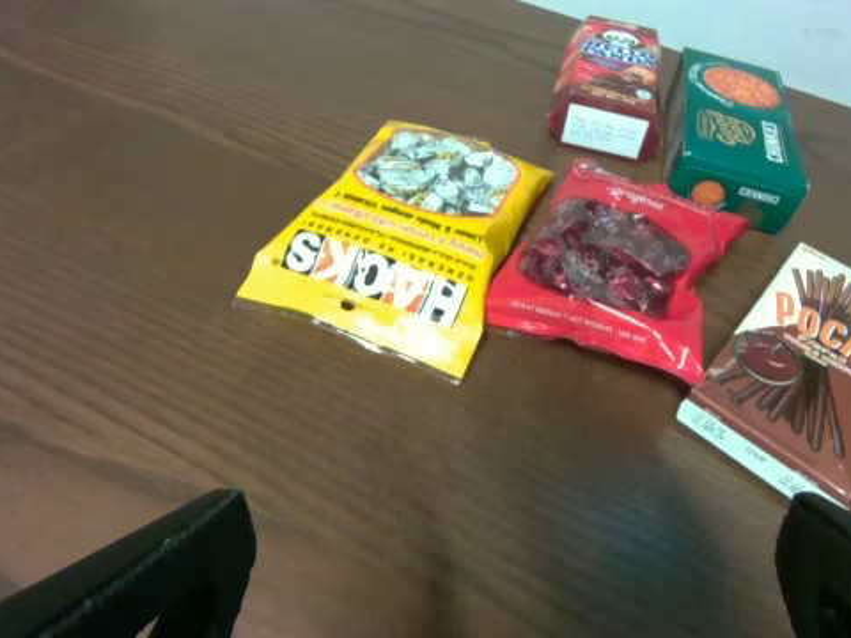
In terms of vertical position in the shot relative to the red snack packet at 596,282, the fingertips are further down.
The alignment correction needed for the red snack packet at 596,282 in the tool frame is 4 centimetres to the right and 3 centimetres down.
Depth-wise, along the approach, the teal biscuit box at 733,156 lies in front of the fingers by 29 centimetres.
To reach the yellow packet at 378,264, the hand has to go left.
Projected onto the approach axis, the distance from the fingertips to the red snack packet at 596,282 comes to 18 centimetres.
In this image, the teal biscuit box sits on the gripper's right.
